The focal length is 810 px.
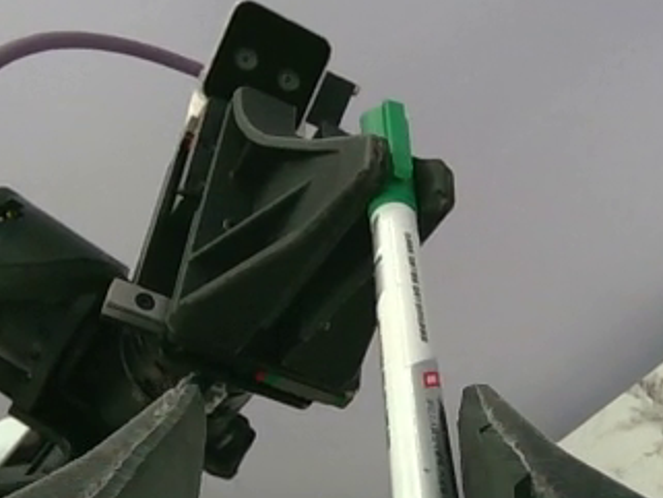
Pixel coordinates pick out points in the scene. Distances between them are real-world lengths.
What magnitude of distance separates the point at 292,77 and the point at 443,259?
0.421 metres

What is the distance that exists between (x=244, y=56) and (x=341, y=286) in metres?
0.144

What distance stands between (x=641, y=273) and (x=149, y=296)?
0.608 metres

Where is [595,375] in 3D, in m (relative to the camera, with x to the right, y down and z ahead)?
(0.251, 0.120, 0.754)

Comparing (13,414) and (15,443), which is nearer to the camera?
(13,414)

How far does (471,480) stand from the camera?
115mm

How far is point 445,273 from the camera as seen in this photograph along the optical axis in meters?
0.720

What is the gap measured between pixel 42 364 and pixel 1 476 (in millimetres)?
70

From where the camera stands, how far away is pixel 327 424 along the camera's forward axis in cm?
74.2

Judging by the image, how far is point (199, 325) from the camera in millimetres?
216

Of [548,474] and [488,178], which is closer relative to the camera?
[548,474]

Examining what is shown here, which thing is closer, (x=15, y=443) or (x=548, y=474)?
(x=548, y=474)

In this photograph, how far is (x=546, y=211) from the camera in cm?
71.7

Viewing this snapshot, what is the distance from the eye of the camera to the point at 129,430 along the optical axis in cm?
12.2

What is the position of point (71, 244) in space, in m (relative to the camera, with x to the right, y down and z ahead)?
(-0.100, -0.001, 0.316)

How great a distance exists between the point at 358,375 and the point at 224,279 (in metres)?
0.052

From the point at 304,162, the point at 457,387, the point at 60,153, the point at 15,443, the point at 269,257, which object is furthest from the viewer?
the point at 457,387

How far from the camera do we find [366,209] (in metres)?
0.181

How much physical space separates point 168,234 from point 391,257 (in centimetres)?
11.8

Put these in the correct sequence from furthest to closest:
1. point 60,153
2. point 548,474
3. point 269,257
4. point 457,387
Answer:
point 457,387 → point 60,153 → point 269,257 → point 548,474

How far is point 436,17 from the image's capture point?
674mm

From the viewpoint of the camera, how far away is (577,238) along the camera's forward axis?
725 mm

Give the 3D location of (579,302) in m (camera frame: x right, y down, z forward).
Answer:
(0.229, 0.050, 0.738)
